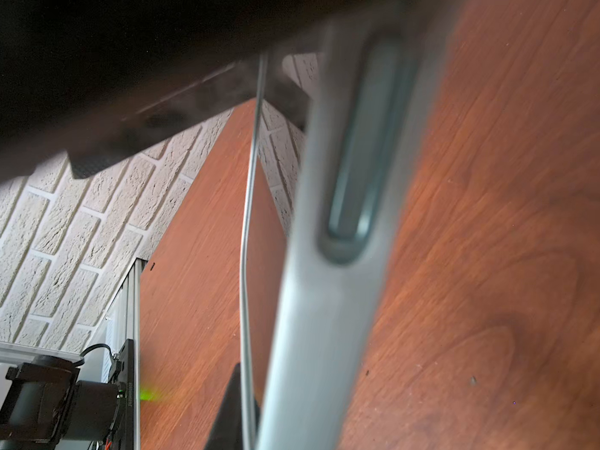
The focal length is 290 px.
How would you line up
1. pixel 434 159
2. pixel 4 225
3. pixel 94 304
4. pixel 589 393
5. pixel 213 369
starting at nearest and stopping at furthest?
pixel 589 393 → pixel 434 159 → pixel 213 369 → pixel 4 225 → pixel 94 304

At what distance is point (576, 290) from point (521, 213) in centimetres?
3.7

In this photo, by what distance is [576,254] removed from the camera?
13.3 cm

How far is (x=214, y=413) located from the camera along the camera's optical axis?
25.1cm

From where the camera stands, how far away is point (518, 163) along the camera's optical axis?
159 millimetres

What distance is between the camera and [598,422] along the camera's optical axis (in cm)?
11.4

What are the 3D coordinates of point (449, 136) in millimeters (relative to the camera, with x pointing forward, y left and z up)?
(190, -91, 52)

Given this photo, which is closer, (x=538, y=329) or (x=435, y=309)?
(x=538, y=329)

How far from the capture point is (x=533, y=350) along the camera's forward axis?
13.1 centimetres

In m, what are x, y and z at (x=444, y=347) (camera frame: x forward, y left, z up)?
(0.152, -0.069, -0.056)

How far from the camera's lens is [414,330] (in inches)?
6.46

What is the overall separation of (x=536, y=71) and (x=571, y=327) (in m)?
0.124

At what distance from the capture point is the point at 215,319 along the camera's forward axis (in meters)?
0.305

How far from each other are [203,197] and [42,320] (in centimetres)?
47.9

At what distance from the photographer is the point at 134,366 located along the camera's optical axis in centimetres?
41.5

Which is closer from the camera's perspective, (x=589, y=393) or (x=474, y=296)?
(x=589, y=393)

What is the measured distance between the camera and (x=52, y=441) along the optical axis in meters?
0.301

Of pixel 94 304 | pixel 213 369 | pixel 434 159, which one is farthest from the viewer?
pixel 94 304

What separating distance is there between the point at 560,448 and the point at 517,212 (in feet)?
0.287

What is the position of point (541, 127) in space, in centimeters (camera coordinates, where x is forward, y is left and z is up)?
(15.8, -11.8, 4.5)

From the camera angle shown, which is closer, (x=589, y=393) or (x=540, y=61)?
(x=589, y=393)

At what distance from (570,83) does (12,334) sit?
89.9cm

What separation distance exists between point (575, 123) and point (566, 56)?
0.039m
